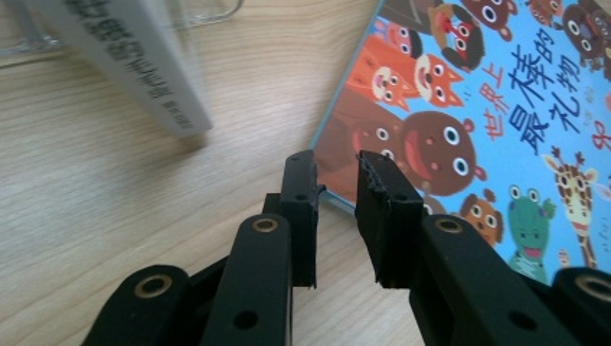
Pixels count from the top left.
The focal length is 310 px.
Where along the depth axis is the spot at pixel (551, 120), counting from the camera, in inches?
8.2 inches
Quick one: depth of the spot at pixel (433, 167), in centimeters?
16.4 centimeters
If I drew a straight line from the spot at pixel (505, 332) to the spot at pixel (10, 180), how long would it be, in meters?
0.140 meters
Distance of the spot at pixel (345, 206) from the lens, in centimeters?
13.9 centimeters
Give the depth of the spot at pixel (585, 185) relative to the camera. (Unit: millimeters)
202 millimeters
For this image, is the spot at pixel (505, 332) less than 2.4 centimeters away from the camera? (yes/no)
no
